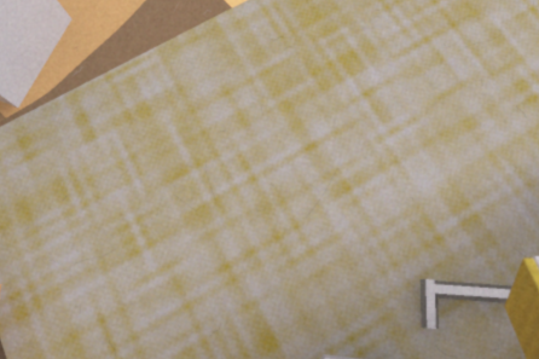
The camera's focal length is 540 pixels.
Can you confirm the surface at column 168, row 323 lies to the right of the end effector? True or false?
false
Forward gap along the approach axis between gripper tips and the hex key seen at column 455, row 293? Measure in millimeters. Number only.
51
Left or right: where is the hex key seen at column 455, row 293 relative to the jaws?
right
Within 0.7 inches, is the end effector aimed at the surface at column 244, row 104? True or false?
false
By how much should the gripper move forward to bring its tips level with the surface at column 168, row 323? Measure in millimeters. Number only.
50
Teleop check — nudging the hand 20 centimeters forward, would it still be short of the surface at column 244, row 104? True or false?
false
